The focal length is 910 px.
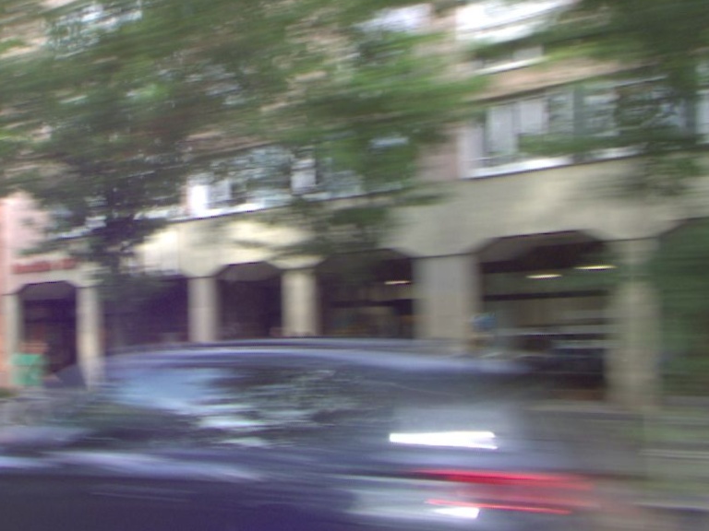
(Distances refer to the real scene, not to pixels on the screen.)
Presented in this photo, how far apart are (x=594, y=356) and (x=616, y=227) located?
4.44m

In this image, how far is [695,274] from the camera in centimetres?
810

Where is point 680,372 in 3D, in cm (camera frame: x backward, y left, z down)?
(-804, -256, 86)

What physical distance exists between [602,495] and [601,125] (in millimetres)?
3273

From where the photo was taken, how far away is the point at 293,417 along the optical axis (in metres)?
5.54

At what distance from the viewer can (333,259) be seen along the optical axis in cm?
1594

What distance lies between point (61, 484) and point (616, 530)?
4.55 metres

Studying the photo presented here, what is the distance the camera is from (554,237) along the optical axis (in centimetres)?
2044

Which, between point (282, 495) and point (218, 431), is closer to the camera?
point (282, 495)

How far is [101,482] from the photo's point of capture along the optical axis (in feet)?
14.2

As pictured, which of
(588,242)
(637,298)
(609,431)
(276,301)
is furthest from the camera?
(276,301)

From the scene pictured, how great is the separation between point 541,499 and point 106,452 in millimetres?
2015

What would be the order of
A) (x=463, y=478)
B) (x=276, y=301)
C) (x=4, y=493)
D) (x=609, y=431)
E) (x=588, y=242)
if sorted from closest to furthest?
(x=463, y=478) → (x=4, y=493) → (x=609, y=431) → (x=588, y=242) → (x=276, y=301)

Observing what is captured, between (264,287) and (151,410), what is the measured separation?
20520 millimetres

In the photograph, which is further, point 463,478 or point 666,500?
point 666,500

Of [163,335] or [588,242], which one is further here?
[163,335]

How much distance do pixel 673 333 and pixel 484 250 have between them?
43.5 feet

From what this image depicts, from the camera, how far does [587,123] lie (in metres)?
7.96

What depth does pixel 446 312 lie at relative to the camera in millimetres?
20785

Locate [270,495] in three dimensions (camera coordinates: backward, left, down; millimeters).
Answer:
(-4020, 370, 991)

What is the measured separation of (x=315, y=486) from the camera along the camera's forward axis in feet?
13.0

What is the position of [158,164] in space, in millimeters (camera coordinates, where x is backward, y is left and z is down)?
(-11237, 2442, -1231)

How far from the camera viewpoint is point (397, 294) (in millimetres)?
28286
